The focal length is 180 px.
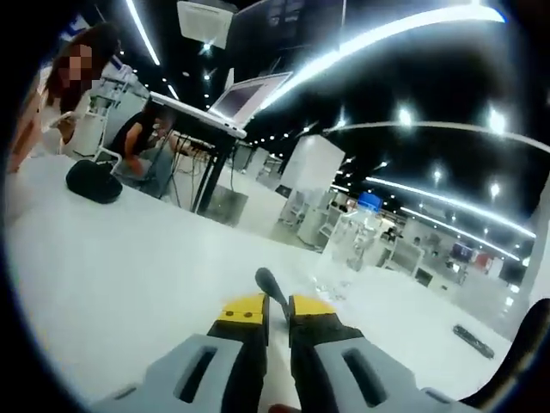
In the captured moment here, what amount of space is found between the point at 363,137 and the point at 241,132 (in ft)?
13.787

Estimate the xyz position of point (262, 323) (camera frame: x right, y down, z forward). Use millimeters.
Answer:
(-10, 52, 69)

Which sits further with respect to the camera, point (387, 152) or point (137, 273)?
point (387, 152)

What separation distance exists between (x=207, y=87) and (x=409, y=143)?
16.817 feet

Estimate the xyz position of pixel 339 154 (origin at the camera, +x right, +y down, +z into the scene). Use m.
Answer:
(1.501, -1.469, 4.783)

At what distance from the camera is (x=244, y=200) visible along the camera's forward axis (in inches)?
65.30

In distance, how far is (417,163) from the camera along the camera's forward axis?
3.365m

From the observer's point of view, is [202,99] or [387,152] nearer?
[387,152]

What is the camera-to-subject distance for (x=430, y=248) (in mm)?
3853

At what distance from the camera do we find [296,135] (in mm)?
4966

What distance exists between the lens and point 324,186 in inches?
186.55

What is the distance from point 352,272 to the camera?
0.208 m

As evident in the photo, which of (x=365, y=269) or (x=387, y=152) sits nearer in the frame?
(x=365, y=269)

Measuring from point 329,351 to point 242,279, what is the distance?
0.140 meters

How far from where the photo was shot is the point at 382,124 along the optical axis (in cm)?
276.9

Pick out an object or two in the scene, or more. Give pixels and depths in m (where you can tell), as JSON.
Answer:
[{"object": "desktop", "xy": [129, 258]}, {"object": "black pouch", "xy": [93, 182]}, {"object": "clear water bottle", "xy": [348, 244]}, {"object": "laptop", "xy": [245, 96], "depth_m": 0.493}, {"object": "black Velcro strap", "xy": [270, 286], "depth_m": 0.117}]

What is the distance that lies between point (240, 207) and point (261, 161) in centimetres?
360.2

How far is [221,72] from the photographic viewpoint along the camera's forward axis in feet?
9.953
